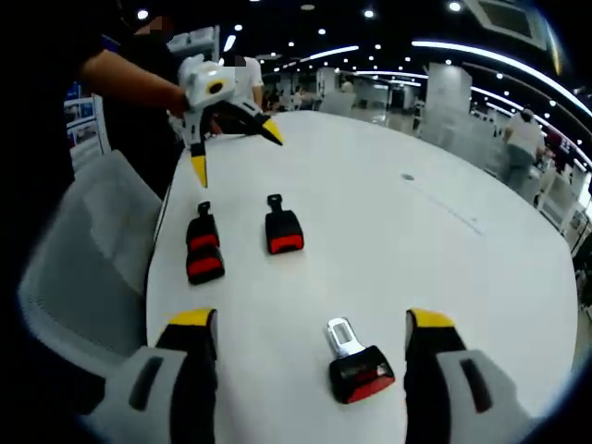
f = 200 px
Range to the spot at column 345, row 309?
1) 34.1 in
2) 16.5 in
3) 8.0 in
3
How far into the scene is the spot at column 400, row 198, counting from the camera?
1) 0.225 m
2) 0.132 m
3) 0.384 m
3
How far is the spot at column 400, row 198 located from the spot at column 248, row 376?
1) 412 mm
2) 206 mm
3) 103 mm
1
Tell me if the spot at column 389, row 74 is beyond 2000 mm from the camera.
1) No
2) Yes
2
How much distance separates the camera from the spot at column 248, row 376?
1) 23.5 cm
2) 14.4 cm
2
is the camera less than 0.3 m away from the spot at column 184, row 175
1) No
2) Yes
1
